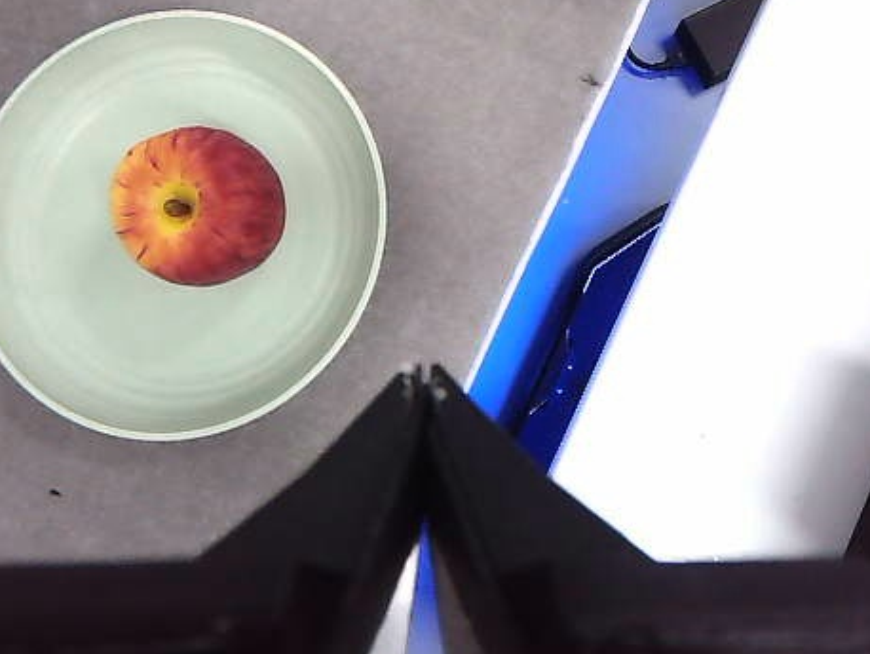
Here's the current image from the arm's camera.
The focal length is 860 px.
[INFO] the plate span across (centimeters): 19.9
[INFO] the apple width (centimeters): 7.4
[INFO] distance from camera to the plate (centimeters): 40.9
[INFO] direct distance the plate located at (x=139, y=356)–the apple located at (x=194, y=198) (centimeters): 9.2
